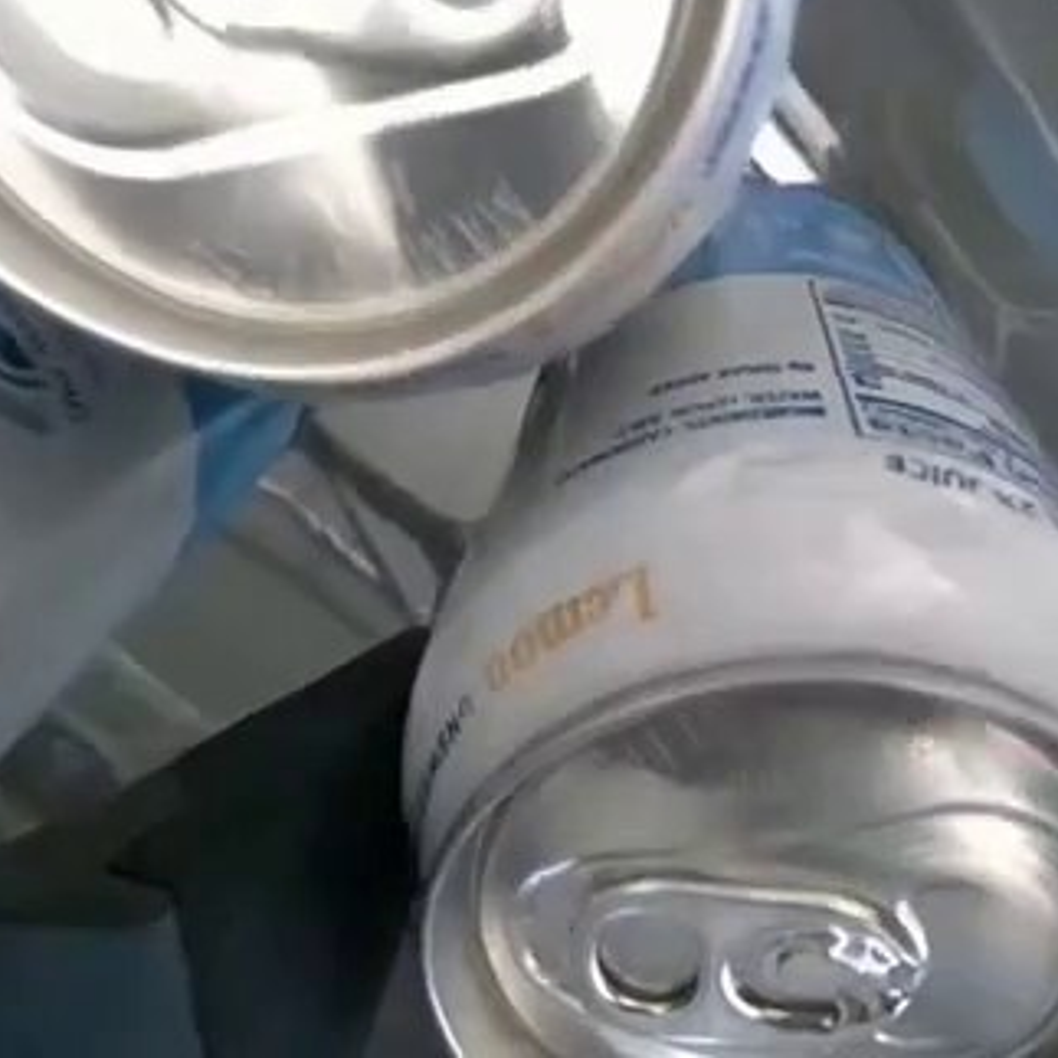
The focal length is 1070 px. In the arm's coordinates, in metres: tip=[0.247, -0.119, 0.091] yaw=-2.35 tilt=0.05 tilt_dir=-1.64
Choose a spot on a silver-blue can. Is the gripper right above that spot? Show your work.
Silver-blue can: at (804, 859)
Where the gripper would land: (777, 660)
Gap right in the image ≈ -0.003 m
Gap up in the image ≈ 0.004 m
Image right, in the arm's axes = (cos(yaw), sin(yaw)) = (cos(-2.35), sin(-2.35)) = (-0.703, -0.711)
Image up, in the arm's axes = (-sin(yaw), cos(yaw)) = (0.711, -0.703)
Move = gap right · image right + gap up · image up = -0.003 · (-0.703, -0.711) + 0.004 · (0.711, -0.703) = (0.005, -0.001) m
Goal = tip + move = (0.247, -0.119) + (0.005, -0.001) = (0.252, -0.120) m
Distance to move = √(0.005² + (-0.001)²) = 0.005 m
Lined up (within 0.02 m)? 0.005 < 0.02, so yes
